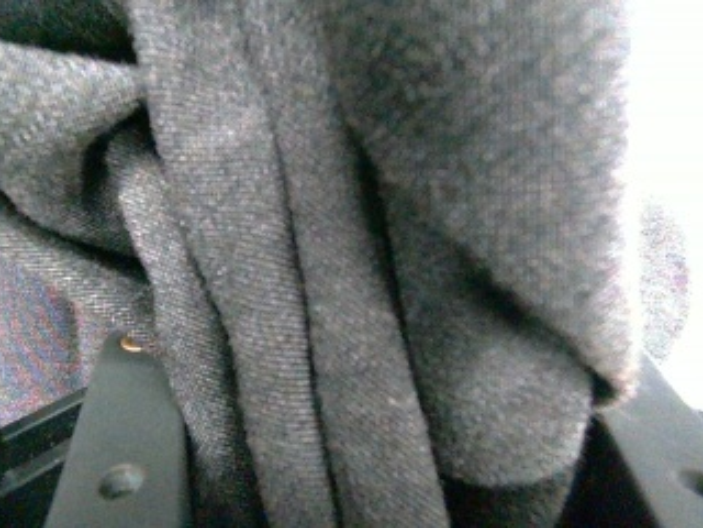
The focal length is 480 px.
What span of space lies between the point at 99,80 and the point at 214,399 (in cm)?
4.7

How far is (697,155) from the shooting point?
346 mm

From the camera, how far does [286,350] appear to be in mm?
62

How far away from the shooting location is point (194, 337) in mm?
64

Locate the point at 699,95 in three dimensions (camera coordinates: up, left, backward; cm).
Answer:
(11.7, -24.2, -35.2)

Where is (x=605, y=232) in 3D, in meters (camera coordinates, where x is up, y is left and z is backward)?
(0.004, -0.028, -0.056)

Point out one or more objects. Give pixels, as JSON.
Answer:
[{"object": "garment", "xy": [341, 273]}]

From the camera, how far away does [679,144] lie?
13.61 inches

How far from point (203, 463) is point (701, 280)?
373 mm

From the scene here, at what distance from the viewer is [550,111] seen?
52 millimetres

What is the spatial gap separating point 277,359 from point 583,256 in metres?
0.039

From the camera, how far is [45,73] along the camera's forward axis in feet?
0.200

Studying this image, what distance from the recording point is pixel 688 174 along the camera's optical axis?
0.344m

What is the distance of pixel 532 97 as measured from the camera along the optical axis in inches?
2.02

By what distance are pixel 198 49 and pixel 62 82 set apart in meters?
0.020
